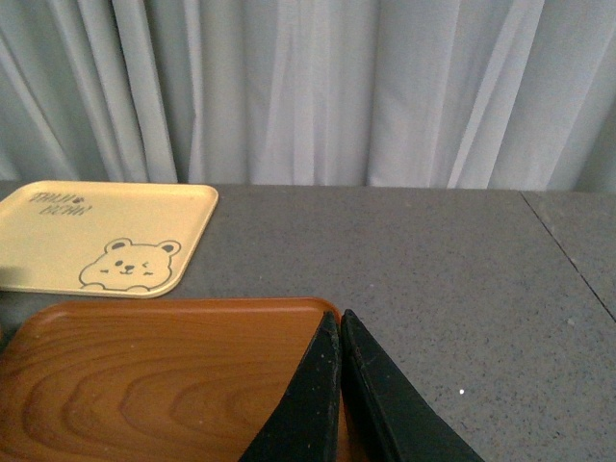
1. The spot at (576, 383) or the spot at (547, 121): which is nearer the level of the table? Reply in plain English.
Of the spot at (576, 383) and the spot at (547, 121), the spot at (576, 383) is lower.
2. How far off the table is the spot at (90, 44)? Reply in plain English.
Relative to the table, the height of the spot at (90, 44) is 20.7 cm.
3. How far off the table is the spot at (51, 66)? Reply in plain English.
Relative to the table, the height of the spot at (51, 66) is 17.5 cm.
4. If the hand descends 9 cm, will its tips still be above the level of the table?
yes
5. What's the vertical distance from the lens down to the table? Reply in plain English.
The camera is 29.8 cm above the table.
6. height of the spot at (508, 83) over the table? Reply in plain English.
The spot at (508, 83) is 17.1 cm above the table.
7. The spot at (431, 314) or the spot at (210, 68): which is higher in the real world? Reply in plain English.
Of the spot at (431, 314) and the spot at (210, 68), the spot at (210, 68) is higher.
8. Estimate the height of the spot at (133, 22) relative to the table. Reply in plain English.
Relative to the table, the height of the spot at (133, 22) is 23.3 cm.
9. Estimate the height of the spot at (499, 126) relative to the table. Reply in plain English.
Relative to the table, the height of the spot at (499, 126) is 11.2 cm.
